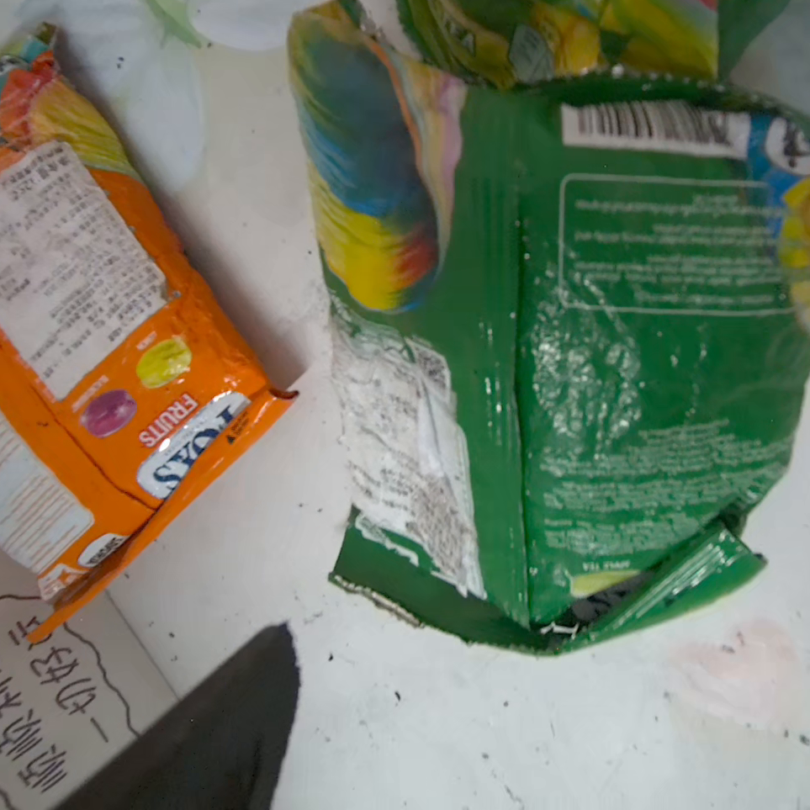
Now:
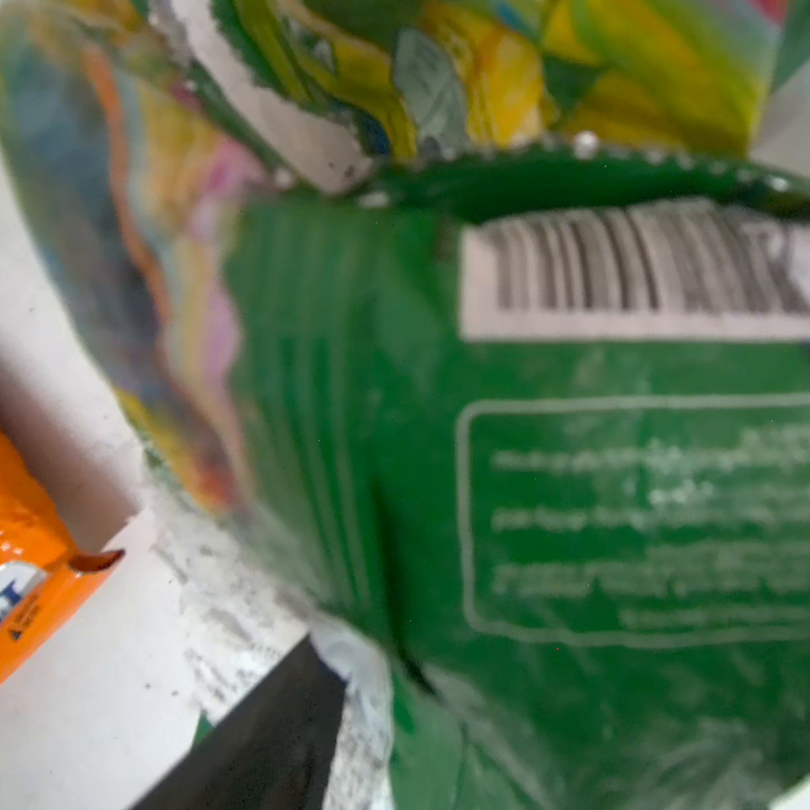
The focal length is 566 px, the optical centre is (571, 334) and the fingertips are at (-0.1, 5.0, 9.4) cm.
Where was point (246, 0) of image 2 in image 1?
[419, 13]
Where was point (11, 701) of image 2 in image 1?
[201, 520]
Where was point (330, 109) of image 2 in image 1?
[462, 76]
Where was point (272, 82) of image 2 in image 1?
[434, 61]
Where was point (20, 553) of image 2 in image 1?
[235, 385]
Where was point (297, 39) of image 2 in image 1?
[452, 34]
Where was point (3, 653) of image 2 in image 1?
[222, 453]
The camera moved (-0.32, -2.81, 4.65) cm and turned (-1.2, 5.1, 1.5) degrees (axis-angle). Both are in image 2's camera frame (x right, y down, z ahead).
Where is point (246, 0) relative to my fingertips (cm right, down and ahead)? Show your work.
Same point in image 1: (419, 13)
Lens distortion: small
With the camera's turn undone = (419, 13) rotated by (1.2, -5.1, -1.5) degrees = (352, -8)
Parallax in x = 352 - 246 = 106 px
Pixels from centre = 352 - 571 = -219 px
Depth = (focal length * move right - pixels from centre * move ahead) / parallax = (566 * (-0.32) - (-219) * 4.65) / 106 = (-181.12 - (-1018.35)) / 106 = 837.23 / 106 = 7.9 cm
Right of the camera ≈ -4.6 cm
Down from the camera ≈ -4.4 cm
From the fingertips = (right, down, depth) - fingertips = (-4.6, -4.4, 7.9) - (-0.1, 5.0, 9.4) = (-4.5, -9.4, -1.5) cm
Is that point where the fingertips would close? no
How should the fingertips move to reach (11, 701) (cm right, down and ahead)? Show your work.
Same point in image 1: (201, 520)
Lens distortion: small
With the camera's turn undone = (201, 520) rotated by (1.2, -5.1, -1.5) degrees = (133, 529)
Parallax in y = 529 - 701 = -172 px
Pixels from centre = 529 - 334 = 195 px
Depth = (focal length * move down - pixels from centre * move ahead) / parallax = (566 * (-2.81) - 195 * 4.65) / (-172) = (-1590.46 - 906.75) / (-172) = -2497.21 / (-172) = 14.5 cm
Right of the camera ≈ -14.4 cm
Down from the camera ≈ 8.8 cm
From the fingertips = (right, down, depth) - fingertips = (-14.4, 8.8, 14.5) - (-0.1, 5.0, 9.4) = (-14.3, 3.8, 5.1) cm
Is that point where the fingertips would close? no
